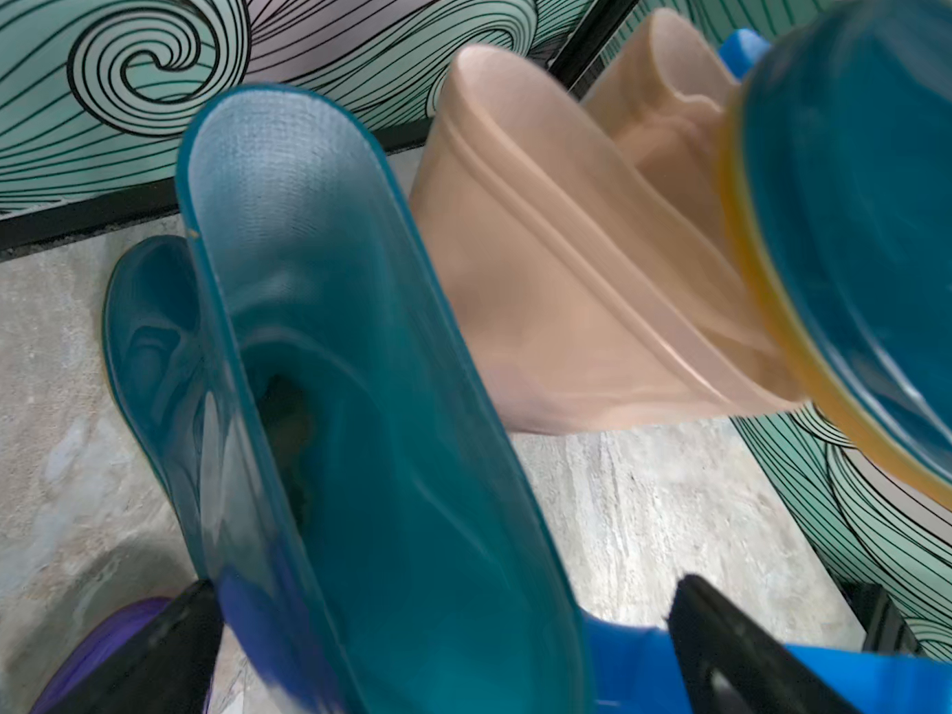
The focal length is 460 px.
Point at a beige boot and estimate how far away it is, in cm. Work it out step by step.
Pixel: (614, 332)
Endpoints: (464, 48), (659, 422)
Size in the image = sqrt((659 - 464)^2 + (422 - 48)^2) = 422 px
Real size ≈ 16.1 cm
Depth = focal length * real size / size in the image = 460 * 16.1 / 422 = 17.5 cm
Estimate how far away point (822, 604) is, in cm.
52.3
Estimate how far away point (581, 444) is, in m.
0.452
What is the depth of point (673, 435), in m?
0.509
